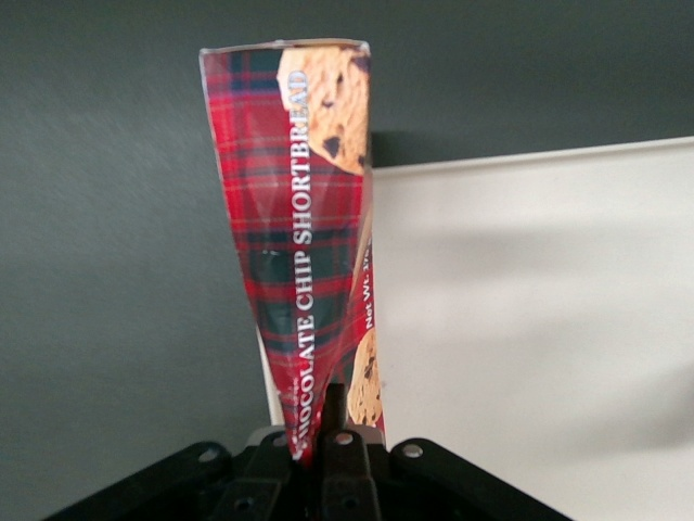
**Point (299, 350) is how far from the camera? Give it in centimeters. Roughly is fine. Don't use digits.**
ten centimetres

**Given 10 centimetres, is point (5, 267) nearer the camera than that? Answer yes or no.**
no

**i need the depth for point (452, 76)
Give it in centimeters. Roughly is fine. Don't use digits.**
twenty-four centimetres

**From the camera, how far is point (496, 110)? Give it in centimeters. Roughly is fine. Don't use digits.**
twenty-four centimetres

**Figure out whether point (198, 471) or point (189, 94) is nearer the camera.**
point (198, 471)

**Tell me the distance from the camera to point (478, 310). Give it in centimeters. Roughly is fine. Don't use digits.**
twenty-five centimetres

